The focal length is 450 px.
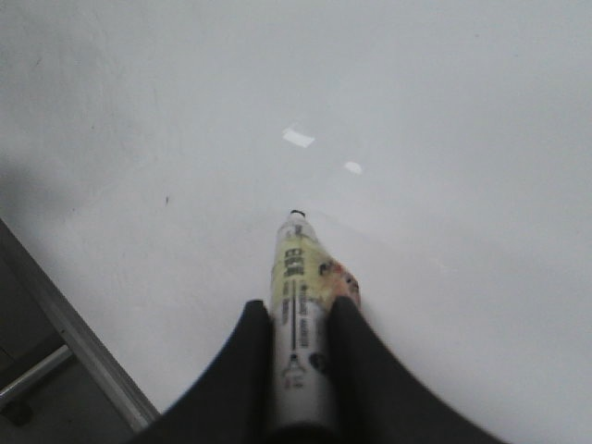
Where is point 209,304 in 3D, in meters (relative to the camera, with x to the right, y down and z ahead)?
(-0.045, 0.046, 0.228)

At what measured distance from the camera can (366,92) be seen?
0.182 meters

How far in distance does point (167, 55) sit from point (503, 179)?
0.623 feet

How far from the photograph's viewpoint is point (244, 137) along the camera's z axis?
0.718 feet

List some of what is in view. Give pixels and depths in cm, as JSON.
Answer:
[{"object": "marker", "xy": [299, 263], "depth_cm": 12.2}]

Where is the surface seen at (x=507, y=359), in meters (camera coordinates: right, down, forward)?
(0.067, 0.048, 0.149)

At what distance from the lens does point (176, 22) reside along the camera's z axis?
25.0 centimetres

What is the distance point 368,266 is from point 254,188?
2.69 inches

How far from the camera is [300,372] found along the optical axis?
3.41 inches

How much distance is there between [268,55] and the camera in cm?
21.2

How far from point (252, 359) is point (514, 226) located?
0.104 m

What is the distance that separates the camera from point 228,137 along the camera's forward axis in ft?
0.738

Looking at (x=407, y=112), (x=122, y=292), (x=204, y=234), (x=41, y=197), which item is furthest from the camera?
(x=41, y=197)

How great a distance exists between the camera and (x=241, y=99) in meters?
0.220

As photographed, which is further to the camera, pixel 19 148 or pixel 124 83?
pixel 19 148

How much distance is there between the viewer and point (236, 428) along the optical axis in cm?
6.4

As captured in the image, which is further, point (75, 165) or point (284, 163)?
point (75, 165)

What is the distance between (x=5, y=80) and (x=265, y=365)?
0.391 metres
